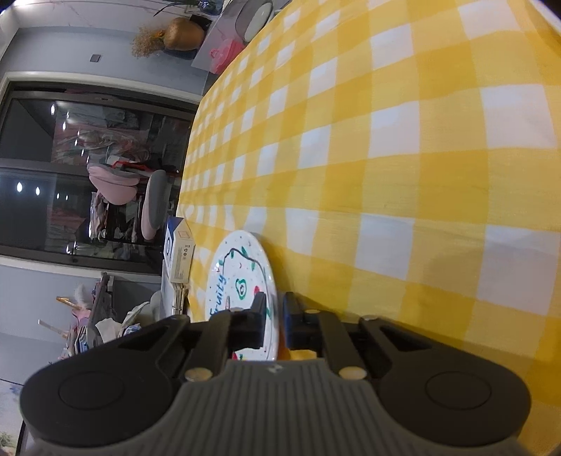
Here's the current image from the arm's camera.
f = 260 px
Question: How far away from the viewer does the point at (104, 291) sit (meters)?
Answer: 1.388

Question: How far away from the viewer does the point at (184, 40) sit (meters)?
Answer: 1.480

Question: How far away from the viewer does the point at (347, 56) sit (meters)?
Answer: 0.123

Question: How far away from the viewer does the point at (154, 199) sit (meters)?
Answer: 1.281

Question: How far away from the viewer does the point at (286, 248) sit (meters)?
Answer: 0.156

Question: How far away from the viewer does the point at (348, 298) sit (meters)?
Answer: 0.112

